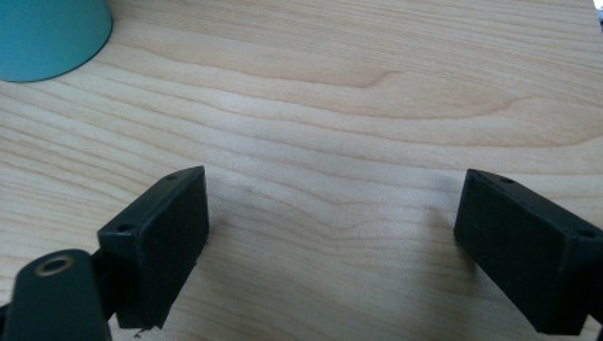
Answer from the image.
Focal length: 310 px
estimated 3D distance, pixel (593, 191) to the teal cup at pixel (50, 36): 20.9 centimeters
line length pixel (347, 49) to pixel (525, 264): 11.0 centimeters
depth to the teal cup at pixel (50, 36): 12.0 centimeters
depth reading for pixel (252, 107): 12.5 centimeters
